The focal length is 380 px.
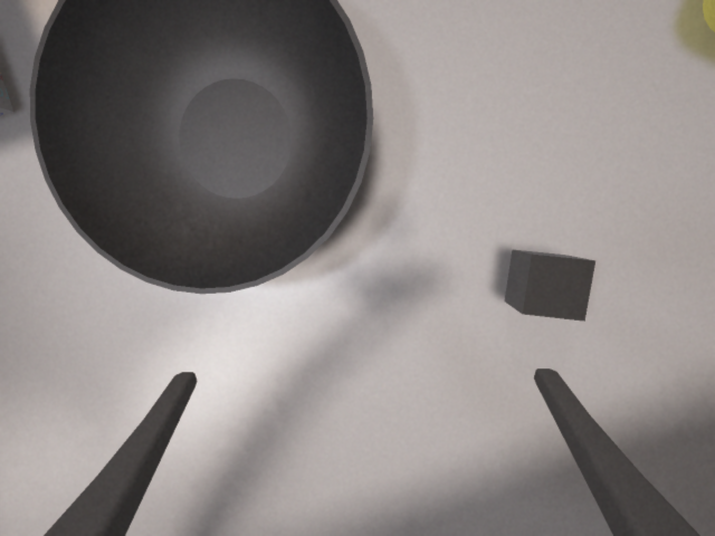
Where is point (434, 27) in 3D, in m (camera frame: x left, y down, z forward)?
(-0.045, -0.142, 0.227)

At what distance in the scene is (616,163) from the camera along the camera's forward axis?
0.228m

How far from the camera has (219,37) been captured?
22.7 centimetres

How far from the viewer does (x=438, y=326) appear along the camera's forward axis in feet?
0.817

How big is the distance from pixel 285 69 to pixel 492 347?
215 mm

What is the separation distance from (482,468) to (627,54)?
27.0 cm

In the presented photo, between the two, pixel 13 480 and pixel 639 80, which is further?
pixel 13 480

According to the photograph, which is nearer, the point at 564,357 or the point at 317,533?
the point at 564,357

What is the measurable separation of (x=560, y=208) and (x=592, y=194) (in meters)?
0.020

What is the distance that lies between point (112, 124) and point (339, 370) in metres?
0.206

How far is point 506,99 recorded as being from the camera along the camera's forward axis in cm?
22.9

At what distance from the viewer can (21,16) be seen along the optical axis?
0.246 metres

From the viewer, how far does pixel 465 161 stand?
23.5 cm

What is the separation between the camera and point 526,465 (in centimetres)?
25.6

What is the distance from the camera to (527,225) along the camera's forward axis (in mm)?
237

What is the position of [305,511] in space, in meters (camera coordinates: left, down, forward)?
(0.037, 0.174, 0.273)

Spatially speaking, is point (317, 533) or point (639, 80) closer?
point (639, 80)
